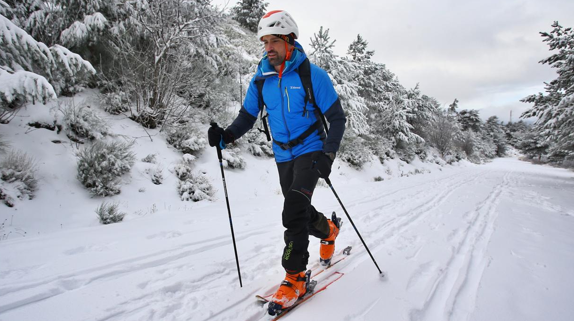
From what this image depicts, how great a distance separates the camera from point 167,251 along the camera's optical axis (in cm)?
282

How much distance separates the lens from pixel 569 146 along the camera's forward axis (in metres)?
12.0

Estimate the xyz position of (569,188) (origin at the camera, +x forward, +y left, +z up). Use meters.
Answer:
(10.77, -12.11, -1.18)

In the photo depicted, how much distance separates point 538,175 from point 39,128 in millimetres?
25198

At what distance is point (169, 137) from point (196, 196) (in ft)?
8.17

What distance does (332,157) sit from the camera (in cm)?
215

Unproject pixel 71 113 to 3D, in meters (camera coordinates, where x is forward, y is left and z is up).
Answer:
(5.35, 4.55, 0.99)

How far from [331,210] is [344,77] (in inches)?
366

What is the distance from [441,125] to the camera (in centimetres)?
2650

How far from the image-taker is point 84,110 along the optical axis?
5645mm

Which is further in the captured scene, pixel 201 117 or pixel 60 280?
pixel 201 117

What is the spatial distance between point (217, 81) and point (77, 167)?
244 inches

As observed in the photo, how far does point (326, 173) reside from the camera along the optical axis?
2107 mm

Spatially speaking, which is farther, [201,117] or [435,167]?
[435,167]

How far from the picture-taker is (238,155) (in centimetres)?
830

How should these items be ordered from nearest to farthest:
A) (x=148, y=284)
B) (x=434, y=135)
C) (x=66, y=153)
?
(x=148, y=284)
(x=66, y=153)
(x=434, y=135)

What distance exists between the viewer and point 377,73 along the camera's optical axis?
2015cm

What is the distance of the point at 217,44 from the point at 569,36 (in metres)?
15.8

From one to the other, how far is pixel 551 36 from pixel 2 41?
19.1 m

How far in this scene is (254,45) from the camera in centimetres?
1677

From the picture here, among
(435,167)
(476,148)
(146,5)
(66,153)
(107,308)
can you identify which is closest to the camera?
(107,308)

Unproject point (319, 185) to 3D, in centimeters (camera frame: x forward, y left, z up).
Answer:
(891, -117, -87)

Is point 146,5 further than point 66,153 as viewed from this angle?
Yes
